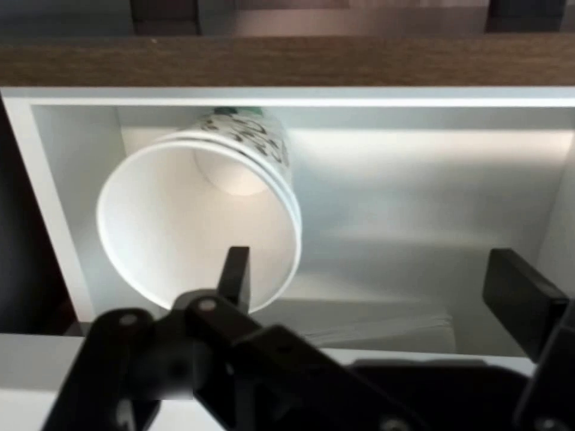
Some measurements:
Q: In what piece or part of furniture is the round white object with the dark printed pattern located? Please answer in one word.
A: Drawer
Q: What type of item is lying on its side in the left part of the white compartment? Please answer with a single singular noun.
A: Cup
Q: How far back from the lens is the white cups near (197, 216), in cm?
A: 26.4
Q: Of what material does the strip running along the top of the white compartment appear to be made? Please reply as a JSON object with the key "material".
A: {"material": "wood"}
